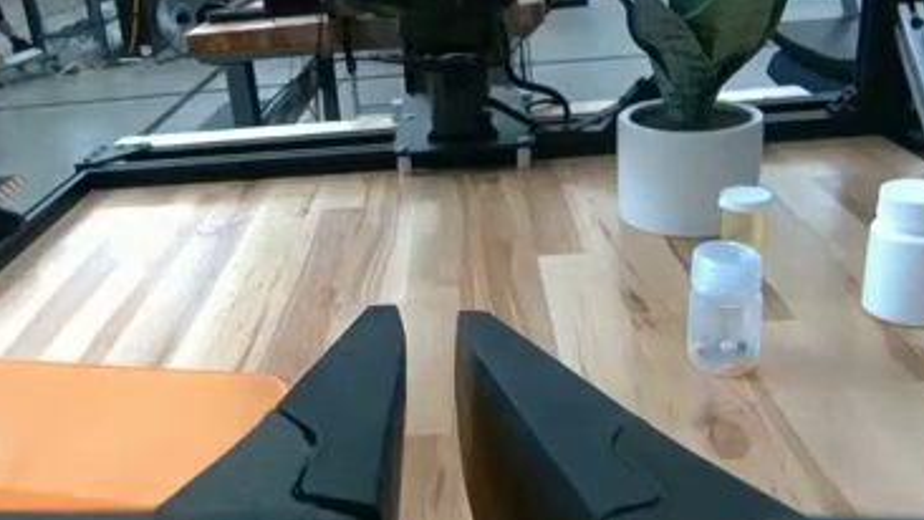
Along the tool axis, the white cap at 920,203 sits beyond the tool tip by 29.1 centimeters.
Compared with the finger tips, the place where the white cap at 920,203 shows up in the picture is higher.
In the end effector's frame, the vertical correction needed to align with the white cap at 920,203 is 8.0 centimeters down.
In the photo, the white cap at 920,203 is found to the right of the gripper.
